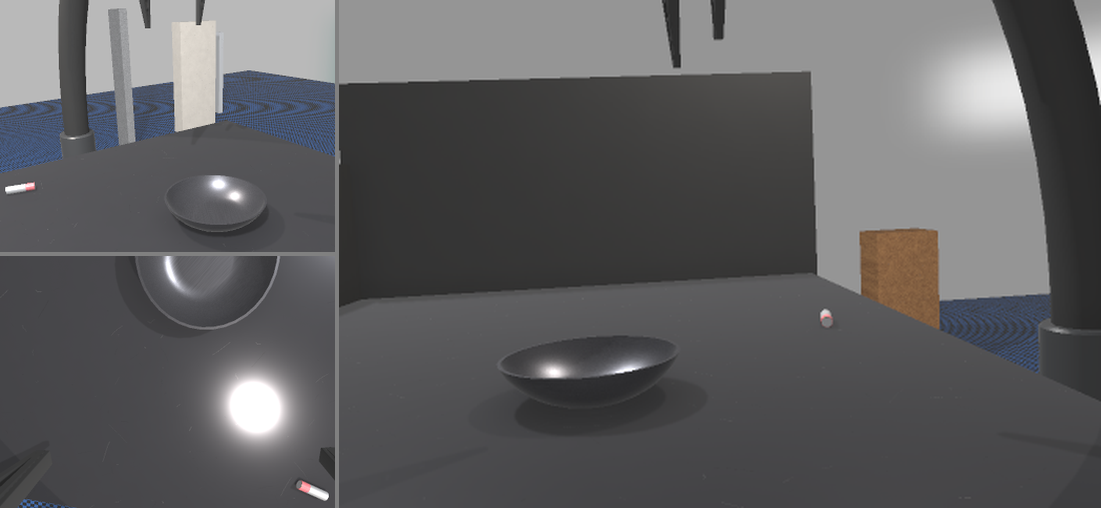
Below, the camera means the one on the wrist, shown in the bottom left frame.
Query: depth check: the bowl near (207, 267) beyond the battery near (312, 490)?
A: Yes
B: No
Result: B
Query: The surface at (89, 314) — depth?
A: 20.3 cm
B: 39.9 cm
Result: B
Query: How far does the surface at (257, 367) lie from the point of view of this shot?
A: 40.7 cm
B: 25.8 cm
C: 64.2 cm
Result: A
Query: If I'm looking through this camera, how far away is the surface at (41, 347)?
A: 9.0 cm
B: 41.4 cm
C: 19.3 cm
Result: B
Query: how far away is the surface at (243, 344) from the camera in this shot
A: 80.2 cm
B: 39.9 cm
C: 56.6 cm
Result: B
